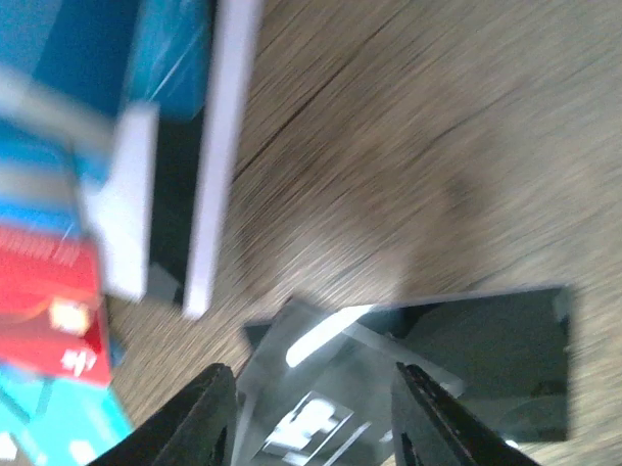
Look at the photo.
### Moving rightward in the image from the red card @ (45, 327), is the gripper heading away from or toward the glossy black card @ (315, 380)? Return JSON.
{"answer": "toward"}

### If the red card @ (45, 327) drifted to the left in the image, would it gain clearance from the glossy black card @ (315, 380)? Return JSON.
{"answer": "yes"}

